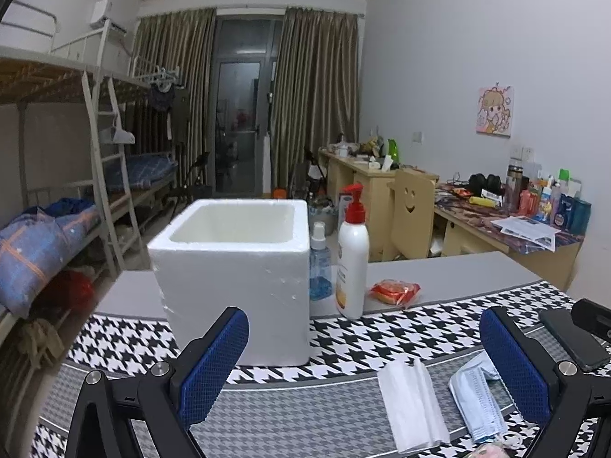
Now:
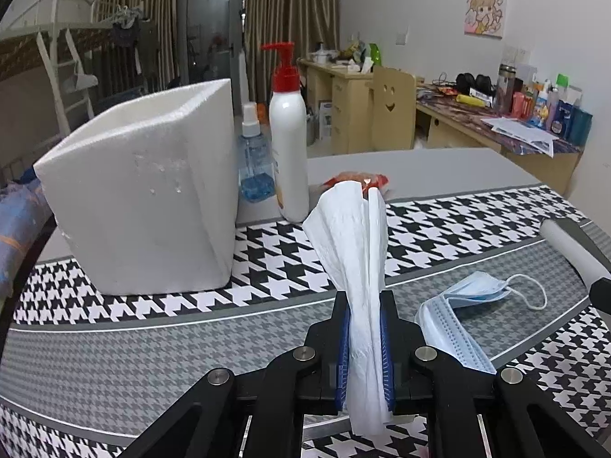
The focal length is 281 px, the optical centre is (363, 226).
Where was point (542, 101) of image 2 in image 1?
[546, 196]
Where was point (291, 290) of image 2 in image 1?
[357, 369]
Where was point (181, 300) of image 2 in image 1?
[268, 372]
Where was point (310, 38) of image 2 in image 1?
[332, 128]
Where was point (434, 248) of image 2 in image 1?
[456, 339]
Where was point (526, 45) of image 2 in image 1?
[531, 143]
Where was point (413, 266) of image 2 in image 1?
[442, 352]
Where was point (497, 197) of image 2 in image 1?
[504, 297]
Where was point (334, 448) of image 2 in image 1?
out of view
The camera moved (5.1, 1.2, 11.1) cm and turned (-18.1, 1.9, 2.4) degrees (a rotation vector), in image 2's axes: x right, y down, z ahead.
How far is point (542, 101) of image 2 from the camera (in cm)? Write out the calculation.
Same point in image 1: (546, 196)
Lens distortion: too large to triangulate
Depth by eye ≈ 88.6 cm
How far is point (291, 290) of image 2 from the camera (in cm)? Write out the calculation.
Same point in image 1: (357, 369)
Lens distortion: too large to triangulate
Depth by eye ≈ 24.1 cm
